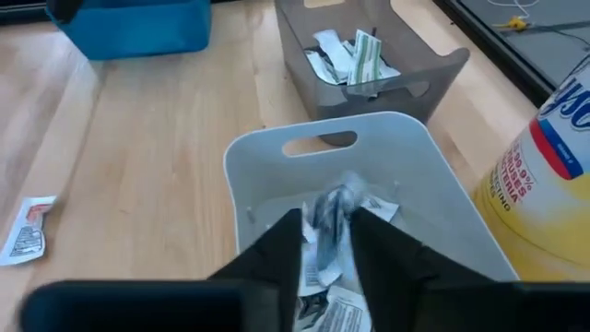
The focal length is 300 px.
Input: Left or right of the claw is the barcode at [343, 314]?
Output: right
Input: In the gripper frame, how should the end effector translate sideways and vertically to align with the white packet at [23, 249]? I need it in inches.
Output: 9.2 inches left, 3.6 inches down
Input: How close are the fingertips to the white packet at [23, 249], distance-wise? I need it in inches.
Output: 10.7 inches
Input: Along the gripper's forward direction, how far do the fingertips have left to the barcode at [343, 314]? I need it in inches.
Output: 1.9 inches
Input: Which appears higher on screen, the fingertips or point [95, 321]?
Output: the fingertips
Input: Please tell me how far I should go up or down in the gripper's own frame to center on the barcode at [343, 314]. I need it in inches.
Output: 3.9 inches down
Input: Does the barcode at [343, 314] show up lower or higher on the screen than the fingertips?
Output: lower
